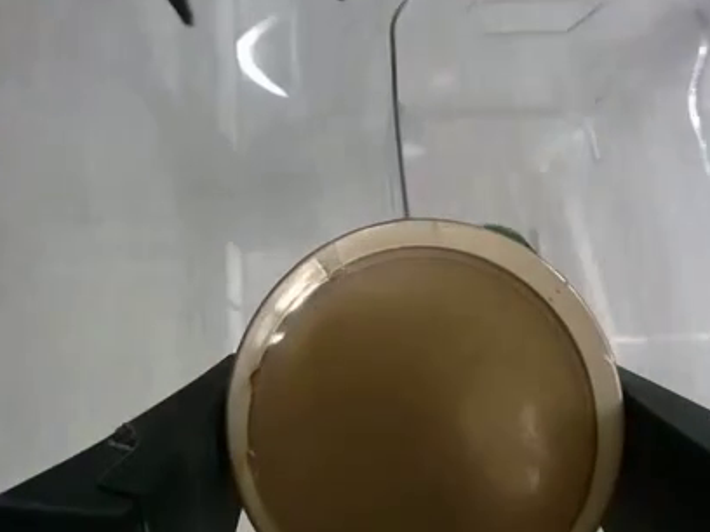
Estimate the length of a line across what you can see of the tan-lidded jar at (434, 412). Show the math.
Real size: about 5.8 cm
Edge pixels: (228, 412), (620, 412)
Size in pixels = 620 - 228 = 392 px
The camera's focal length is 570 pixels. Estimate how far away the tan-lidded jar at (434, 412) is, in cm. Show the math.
Distance = focal length * real size / size in pixels = 570 * 5.8 / 392 = 8.4 cm
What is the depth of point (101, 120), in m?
0.37
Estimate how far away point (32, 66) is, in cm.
37.5
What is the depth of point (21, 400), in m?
0.33
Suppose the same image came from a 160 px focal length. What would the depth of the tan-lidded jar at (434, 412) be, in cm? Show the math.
Distance = focal length * real size / size in pixels = 160 * 5.8 / 392 = 2.4 cm
